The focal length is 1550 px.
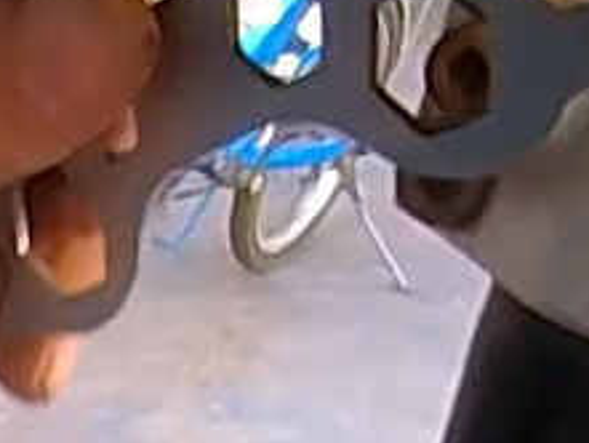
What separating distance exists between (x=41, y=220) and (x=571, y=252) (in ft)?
0.257

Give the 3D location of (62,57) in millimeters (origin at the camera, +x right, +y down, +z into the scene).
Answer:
(-26, -18, 173)

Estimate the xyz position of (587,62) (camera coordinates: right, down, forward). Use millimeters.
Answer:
(26, -14, 141)

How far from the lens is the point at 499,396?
168mm

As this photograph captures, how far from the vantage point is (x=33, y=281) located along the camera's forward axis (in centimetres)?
20.5

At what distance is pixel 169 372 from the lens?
201.0 cm

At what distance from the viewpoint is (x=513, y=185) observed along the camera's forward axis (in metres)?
0.157

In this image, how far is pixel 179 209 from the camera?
203.1 centimetres

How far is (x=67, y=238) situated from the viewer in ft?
0.668

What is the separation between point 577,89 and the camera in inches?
5.60

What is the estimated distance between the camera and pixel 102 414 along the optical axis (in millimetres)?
1803

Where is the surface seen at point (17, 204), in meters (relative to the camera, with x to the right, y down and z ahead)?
(-0.036, -0.002, 0.202)

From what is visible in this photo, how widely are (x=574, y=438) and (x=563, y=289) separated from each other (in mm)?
17

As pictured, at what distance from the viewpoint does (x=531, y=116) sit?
14.6 centimetres
